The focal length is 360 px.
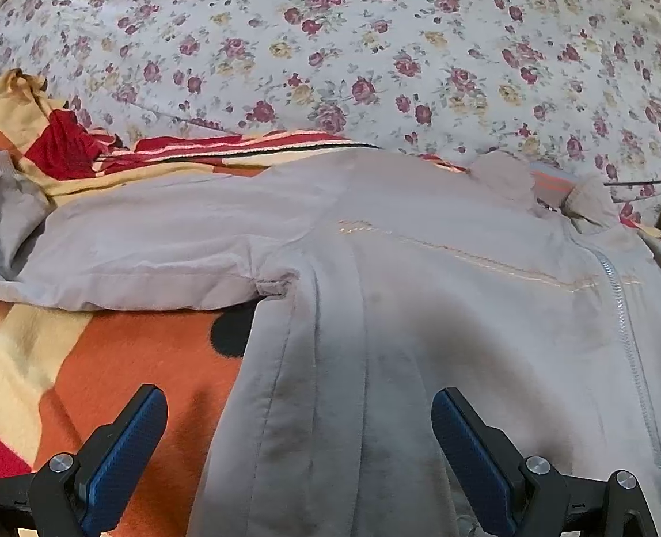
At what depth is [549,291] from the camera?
183 millimetres

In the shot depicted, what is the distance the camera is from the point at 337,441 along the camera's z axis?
10.9 centimetres

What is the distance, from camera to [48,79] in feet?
1.185

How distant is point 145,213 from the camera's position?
0.704 ft

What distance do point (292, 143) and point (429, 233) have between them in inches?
8.19

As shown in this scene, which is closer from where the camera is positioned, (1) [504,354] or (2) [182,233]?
(1) [504,354]

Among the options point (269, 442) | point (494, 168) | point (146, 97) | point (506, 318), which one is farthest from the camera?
point (146, 97)

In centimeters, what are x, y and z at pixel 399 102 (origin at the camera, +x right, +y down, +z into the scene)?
(7.7, -17.9, 35.0)

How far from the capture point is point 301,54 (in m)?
0.348

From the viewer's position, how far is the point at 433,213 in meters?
0.234

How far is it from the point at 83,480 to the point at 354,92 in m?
0.391

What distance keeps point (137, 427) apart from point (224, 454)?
0.033 metres

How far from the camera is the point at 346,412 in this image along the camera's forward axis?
118 millimetres

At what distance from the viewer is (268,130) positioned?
372mm

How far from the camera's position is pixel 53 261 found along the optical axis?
0.179m

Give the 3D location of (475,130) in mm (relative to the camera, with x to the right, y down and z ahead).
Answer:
(161, -154, 350)

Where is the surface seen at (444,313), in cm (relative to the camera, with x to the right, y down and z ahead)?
(5.1, 2.0, 15.4)

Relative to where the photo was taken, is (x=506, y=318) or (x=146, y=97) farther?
(x=146, y=97)

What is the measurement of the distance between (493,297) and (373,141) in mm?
257

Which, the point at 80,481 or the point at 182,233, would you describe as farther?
the point at 182,233

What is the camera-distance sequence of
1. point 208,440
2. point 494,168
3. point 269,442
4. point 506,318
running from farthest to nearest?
1. point 494,168
2. point 506,318
3. point 208,440
4. point 269,442

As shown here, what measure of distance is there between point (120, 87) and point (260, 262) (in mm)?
392

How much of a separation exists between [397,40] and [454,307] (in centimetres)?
33.3
